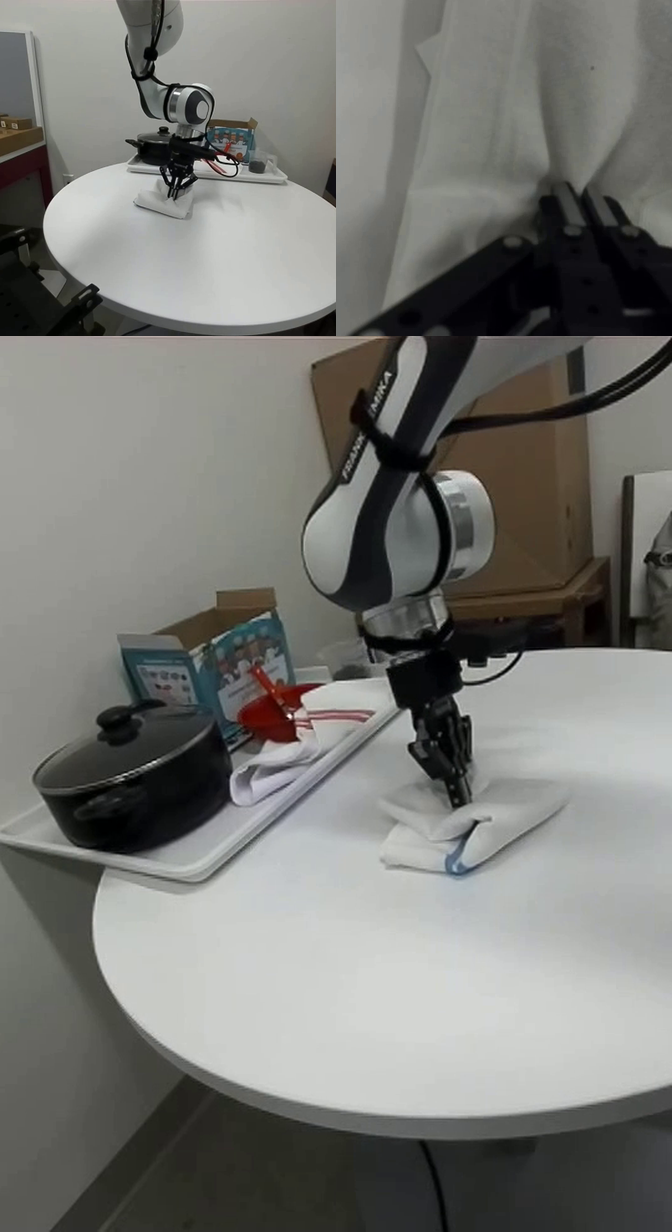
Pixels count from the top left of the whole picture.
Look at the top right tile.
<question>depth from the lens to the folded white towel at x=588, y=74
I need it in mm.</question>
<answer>152 millimetres</answer>
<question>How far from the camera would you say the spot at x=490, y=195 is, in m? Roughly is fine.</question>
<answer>0.16 metres</answer>
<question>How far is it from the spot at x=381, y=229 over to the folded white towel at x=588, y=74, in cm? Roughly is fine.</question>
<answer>10 centimetres</answer>
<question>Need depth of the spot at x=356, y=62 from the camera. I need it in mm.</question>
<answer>157 millimetres</answer>
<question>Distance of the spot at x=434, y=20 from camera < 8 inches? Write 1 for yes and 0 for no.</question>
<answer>1</answer>
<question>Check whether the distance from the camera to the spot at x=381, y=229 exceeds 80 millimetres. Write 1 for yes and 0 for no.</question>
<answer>1</answer>
